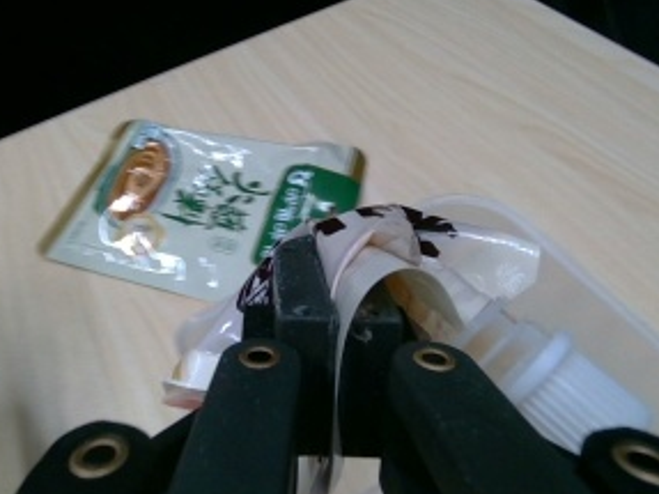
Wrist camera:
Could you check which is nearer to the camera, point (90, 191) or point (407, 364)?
point (407, 364)
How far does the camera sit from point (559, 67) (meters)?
approx. 0.377 metres
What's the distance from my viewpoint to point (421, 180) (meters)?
approx. 0.319 metres
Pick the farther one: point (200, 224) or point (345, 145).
point (345, 145)
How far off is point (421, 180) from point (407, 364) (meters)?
approx. 0.260 metres
